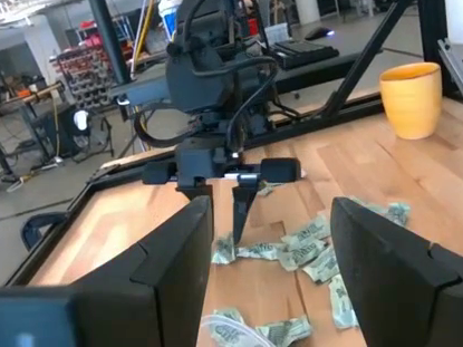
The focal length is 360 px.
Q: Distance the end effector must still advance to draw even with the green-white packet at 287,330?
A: About 13.0 cm
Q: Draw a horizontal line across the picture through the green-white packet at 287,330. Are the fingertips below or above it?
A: Above
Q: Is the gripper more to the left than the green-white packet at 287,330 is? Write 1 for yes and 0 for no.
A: 1
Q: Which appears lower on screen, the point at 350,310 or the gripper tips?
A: The point at 350,310
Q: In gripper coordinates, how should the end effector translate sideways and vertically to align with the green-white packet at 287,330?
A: 2.9 cm to the right, 18.5 cm down
